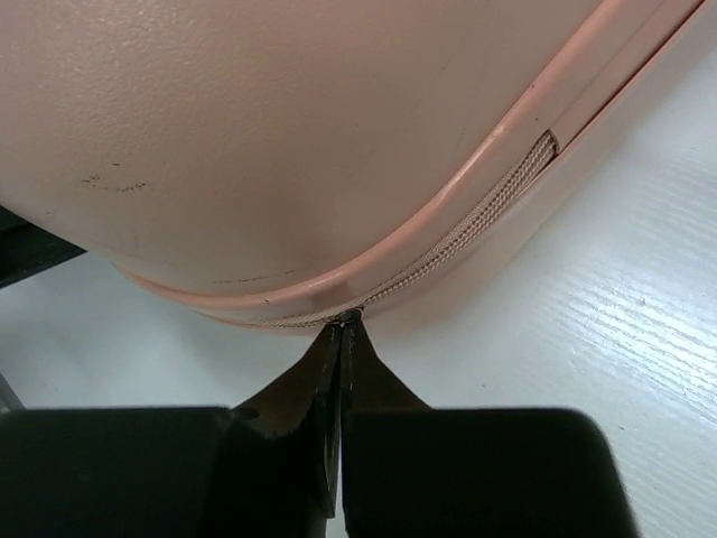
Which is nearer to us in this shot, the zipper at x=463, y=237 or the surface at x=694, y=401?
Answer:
Closer: the zipper at x=463, y=237
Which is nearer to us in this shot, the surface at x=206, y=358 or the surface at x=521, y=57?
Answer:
Closer: the surface at x=521, y=57
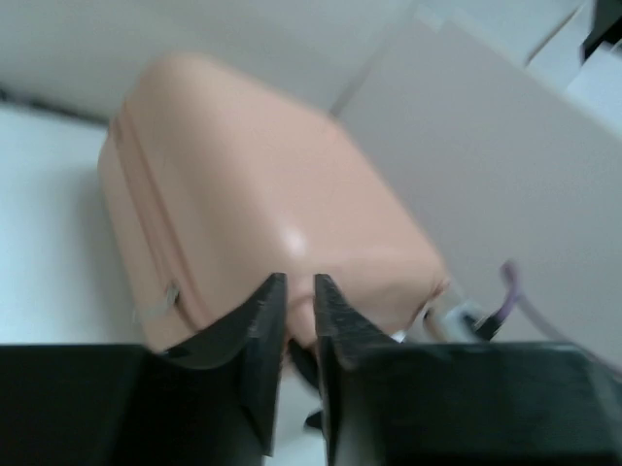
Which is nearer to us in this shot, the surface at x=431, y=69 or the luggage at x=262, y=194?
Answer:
Closer: the luggage at x=262, y=194
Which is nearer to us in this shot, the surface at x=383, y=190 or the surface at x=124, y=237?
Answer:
Closer: the surface at x=124, y=237
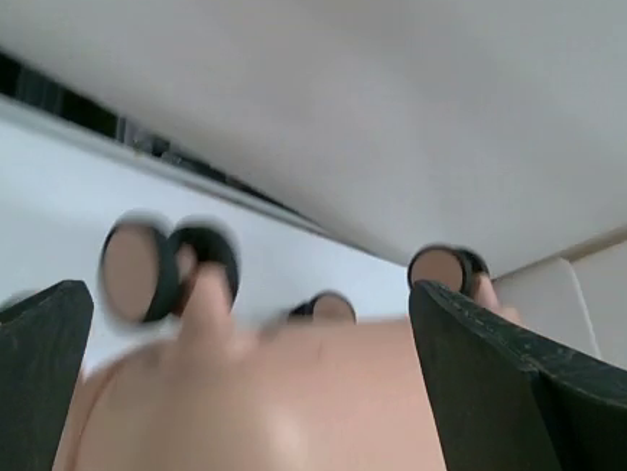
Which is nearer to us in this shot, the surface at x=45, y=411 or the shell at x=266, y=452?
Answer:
Closer: the surface at x=45, y=411
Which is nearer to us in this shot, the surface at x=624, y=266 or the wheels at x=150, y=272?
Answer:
Closer: the wheels at x=150, y=272
